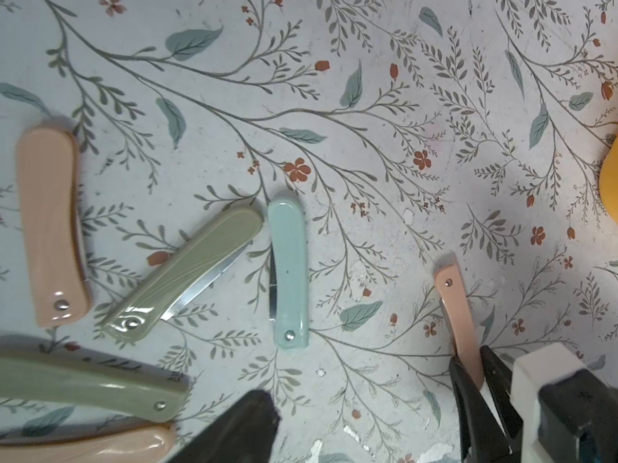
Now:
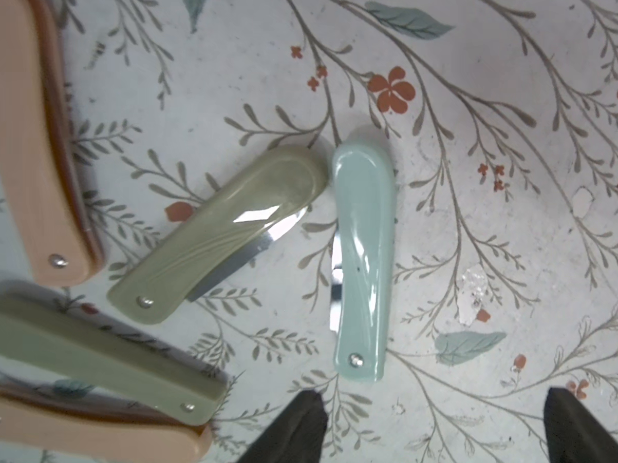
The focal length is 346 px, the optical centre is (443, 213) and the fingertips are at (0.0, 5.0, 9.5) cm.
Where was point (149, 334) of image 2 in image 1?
[124, 357]
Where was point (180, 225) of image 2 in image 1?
[158, 267]
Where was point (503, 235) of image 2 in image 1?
[370, 241]
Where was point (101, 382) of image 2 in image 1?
[86, 400]
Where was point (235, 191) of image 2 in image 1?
[203, 237]
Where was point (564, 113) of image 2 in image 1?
[390, 172]
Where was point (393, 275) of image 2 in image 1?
[308, 276]
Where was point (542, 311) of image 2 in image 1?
[400, 283]
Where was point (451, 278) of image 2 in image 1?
[344, 272]
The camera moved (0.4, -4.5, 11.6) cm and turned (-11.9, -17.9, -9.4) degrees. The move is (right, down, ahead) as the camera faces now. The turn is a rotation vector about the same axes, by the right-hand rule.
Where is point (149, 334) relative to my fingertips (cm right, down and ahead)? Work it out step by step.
In image 1: (124, 357)
Lens distortion: small
Without the rotation = (124, 357) rotated by (11.9, 17.9, 9.4) degrees = (283, 226)
Parallax in x = 283 − 149 = 134 px
Pixels from centre = 283 − 443 = -160 px
Depth = (focal length × move right − pixels from centre × move ahead) ÷ parallax = (346 × 0.4 − (-160) × 11.6) ÷ 134 = (138.4 − (-1856)) ÷ 134 = 1994.4 ÷ 134 = 14.9 cm
Right of the camera ≈ -12.6 cm
Down from the camera ≈ 4.9 cm
Offset = (right, down, depth) − fingertips = (-12.6, 4.9, 14.9) − (0.0, 5.0, 9.5) = (-12.6, -0.1, 5.4) cm
Would closing now pinch that exact spot? no
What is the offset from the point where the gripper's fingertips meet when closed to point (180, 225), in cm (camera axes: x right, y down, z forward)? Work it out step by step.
In image 1: (158, 267)
Lens distortion: small
Without the rotation = (158, 267) rotated by (11.9, 17.9, 9.4) degrees = (307, 160)
Parallax in x = 307 − 180 = 127 px
Pixels from centre = 307 − 443 = -136 px
Depth = (focal length × move right − pixels from centre × move ahead) ÷ parallax = (346 × 0.4 − (-136) × 11.6) ÷ 127 = (138.4 − (-1577.6)) ÷ 127 = 1716 ÷ 127 = 13.5 cm
Right of the camera = (x − centre x) × depth ÷ focal length = (180 − 443) × 13.5 ÷ 346 = -10.3 cm
Down from the camera = (y − centre y) × depth ÷ focal length = (225 − 213) × 13.5 ÷ 346 = 0.5 cm
Offset = (right, down, depth) − fingertips = (-10.3, 0.5, 13.5) − (0.0, 5.0, 9.5) = (-10.3, -4.5, 4.0) cm
Would closing now pinch that exact spot? no
